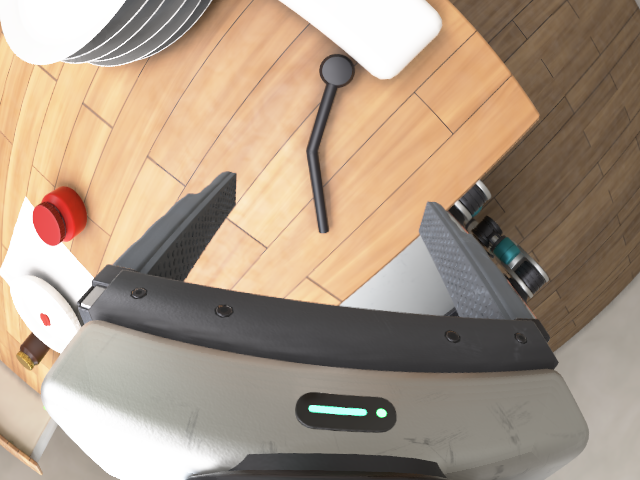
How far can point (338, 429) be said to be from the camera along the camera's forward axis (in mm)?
48

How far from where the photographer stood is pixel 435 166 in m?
0.41

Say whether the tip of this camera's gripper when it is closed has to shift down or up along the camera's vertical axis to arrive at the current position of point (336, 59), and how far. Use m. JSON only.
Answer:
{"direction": "up", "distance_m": 0.190}

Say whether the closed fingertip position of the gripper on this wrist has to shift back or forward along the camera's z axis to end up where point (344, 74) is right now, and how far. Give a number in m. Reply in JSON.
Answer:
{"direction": "forward", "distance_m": 0.133}

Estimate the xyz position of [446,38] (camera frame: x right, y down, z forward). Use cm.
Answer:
(16.5, -26.3, 32.6)

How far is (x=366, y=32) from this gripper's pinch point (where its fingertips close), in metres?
0.23

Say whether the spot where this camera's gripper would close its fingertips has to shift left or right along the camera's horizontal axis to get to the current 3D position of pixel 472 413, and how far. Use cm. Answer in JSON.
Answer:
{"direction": "right", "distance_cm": 2.4}

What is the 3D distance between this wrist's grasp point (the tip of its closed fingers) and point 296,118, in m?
0.23

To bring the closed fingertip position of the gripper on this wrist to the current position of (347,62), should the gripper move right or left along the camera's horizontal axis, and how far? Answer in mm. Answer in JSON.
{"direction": "right", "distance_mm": 26}

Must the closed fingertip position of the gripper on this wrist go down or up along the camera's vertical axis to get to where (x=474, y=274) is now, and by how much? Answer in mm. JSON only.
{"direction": "down", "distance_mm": 41}

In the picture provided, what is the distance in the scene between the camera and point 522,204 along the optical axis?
3.918 feet

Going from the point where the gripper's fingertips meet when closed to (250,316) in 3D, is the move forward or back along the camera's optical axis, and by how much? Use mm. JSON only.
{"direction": "back", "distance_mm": 135}

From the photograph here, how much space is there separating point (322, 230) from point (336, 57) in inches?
9.35

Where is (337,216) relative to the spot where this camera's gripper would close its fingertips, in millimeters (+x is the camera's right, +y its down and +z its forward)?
(18, -9, 249)

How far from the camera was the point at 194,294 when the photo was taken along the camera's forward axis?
7.5cm

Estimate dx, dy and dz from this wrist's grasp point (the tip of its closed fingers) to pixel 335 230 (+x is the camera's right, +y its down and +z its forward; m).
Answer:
(0.016, 0.011, 0.260)

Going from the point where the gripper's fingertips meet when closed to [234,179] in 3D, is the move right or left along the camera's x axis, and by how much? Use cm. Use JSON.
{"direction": "left", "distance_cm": 6.2}

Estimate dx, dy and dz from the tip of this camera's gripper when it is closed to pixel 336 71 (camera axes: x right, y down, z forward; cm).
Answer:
(1.2, -17.7, 13.1)

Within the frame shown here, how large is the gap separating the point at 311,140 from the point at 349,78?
0.09 meters
